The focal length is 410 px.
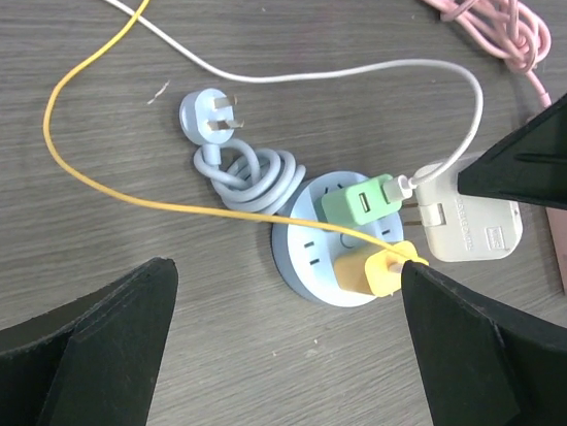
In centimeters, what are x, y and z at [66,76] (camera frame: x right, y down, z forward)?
(-13.6, -8.5, 25.8)

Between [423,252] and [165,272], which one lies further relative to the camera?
[423,252]

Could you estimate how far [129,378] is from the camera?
105 millimetres

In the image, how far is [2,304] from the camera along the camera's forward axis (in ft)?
0.775

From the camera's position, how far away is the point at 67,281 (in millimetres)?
250

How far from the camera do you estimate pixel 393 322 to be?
33.6 cm

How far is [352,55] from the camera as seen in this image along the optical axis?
351mm

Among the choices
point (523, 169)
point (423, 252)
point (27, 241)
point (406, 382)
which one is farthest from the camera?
point (423, 252)

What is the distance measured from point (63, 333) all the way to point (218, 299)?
20.8cm

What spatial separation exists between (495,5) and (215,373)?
411 mm

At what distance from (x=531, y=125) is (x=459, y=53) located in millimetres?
241

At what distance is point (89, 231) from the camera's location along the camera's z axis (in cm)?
25.8

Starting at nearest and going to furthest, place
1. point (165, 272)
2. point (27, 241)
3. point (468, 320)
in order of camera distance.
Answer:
point (468, 320), point (165, 272), point (27, 241)

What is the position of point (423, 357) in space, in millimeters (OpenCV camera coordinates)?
(43, 45, 123)

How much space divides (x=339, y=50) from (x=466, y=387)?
1.022ft

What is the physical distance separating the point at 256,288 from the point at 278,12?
0.219 metres

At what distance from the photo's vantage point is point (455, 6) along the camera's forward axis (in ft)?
1.241

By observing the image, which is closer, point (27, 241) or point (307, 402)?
point (27, 241)

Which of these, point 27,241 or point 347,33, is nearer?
point 27,241

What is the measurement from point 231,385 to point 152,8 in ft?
0.886

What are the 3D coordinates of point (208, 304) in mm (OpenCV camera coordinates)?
(-51, 64, 281)

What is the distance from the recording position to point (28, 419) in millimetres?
66

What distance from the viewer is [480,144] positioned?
1.311 feet
